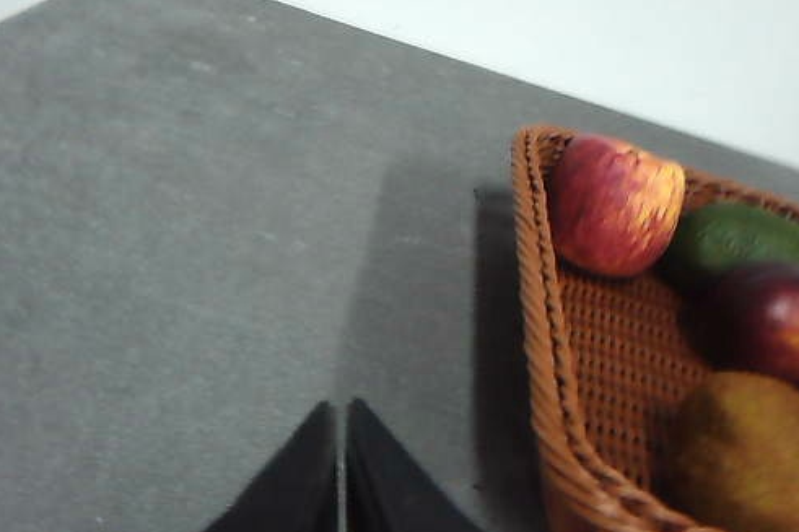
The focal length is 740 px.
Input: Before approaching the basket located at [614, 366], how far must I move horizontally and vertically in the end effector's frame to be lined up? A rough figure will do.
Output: 0.13 metres to the right, then 0.10 metres down
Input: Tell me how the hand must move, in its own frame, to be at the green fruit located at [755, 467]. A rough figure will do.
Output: 0.14 metres to the right, then 0.09 metres down, then 0.10 metres forward
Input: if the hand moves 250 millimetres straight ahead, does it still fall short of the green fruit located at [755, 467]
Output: no
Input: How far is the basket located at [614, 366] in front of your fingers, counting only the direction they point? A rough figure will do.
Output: 0.20 metres
